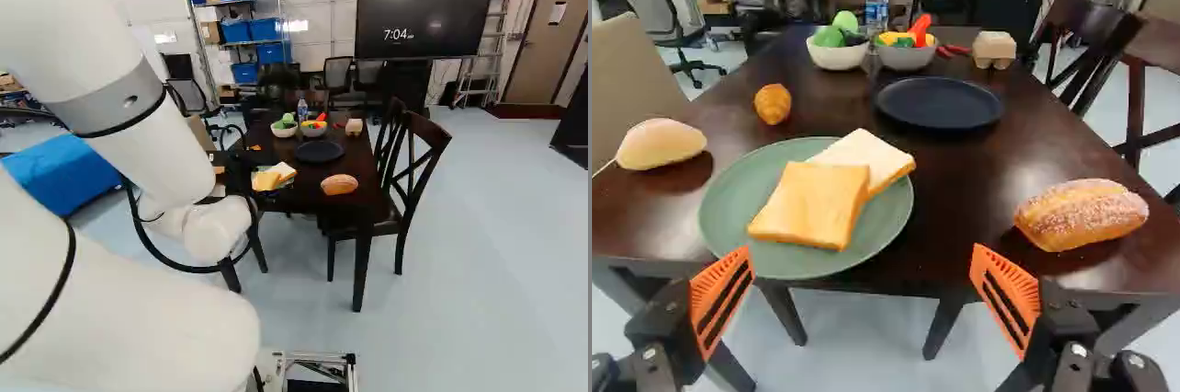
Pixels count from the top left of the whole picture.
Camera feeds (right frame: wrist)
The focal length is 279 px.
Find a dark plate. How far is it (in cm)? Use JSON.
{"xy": [939, 103], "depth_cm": 56.0}
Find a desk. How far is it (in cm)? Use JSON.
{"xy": [968, 181], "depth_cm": 37.6}
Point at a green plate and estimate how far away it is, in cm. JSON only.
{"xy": [721, 211], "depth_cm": 31.2}
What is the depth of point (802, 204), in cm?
29.6
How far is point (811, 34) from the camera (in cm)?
105.7
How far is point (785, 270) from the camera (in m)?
0.260
